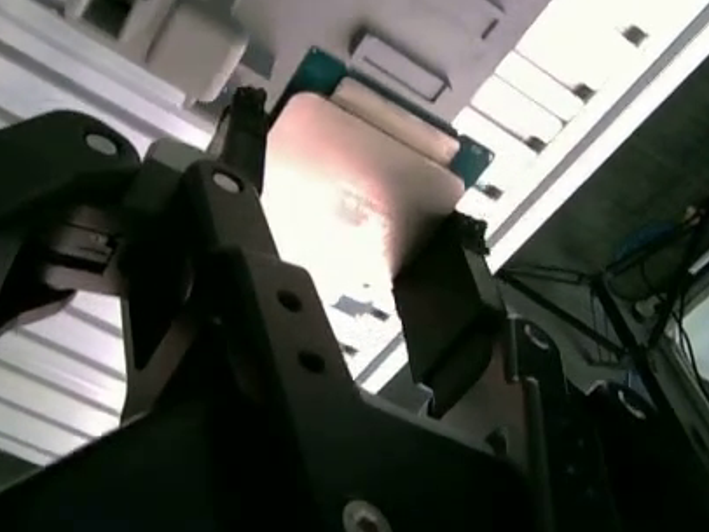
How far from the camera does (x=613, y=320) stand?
131.1 cm

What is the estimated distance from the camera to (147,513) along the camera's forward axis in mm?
63

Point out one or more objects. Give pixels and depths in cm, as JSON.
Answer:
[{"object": "cpu", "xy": [360, 197], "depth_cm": 14.4}]

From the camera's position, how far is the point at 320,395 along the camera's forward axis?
74 millimetres

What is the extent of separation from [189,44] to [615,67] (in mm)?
266

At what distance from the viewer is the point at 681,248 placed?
138.1 centimetres

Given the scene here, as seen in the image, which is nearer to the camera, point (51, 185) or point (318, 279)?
point (51, 185)

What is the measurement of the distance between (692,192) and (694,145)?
108mm

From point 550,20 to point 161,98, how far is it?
225 millimetres

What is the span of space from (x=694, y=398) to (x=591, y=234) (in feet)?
1.349

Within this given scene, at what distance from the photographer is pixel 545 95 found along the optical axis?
0.409 m

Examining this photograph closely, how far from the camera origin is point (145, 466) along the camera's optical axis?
67 mm

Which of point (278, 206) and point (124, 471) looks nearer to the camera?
point (124, 471)

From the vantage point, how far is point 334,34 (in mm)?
374

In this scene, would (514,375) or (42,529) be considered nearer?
(42,529)

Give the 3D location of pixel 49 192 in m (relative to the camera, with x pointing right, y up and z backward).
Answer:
(-0.041, 0.010, -0.089)

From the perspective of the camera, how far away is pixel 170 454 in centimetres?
6.9

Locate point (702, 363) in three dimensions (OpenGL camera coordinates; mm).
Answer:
(732, -205, -1533)
